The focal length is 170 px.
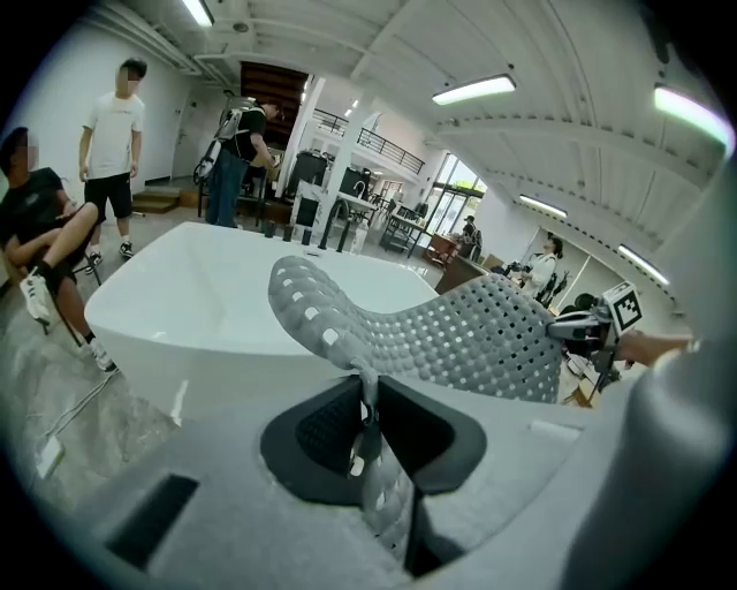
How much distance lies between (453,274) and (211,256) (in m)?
1.991

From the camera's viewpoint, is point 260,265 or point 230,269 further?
point 260,265

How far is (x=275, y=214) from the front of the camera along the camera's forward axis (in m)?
2.736

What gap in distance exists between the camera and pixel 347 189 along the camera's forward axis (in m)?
3.016

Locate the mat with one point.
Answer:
[461, 340]

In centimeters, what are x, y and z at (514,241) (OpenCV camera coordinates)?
(480.8, -164.9, 464.2)

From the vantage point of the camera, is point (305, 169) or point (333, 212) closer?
point (333, 212)

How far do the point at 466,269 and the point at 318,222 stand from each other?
227.3 centimetres

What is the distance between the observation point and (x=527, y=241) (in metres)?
4.265

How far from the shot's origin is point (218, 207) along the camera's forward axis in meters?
1.671

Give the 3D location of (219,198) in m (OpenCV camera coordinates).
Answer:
(-1.830, -1.139, 1.597)

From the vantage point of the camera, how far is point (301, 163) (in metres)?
2.596

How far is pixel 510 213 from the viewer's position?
15.321ft

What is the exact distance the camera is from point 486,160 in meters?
3.056

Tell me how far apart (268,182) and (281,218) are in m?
0.742

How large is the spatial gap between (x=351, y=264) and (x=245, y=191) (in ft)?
9.914

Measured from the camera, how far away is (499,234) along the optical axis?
199.62 inches

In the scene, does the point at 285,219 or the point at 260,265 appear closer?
the point at 260,265
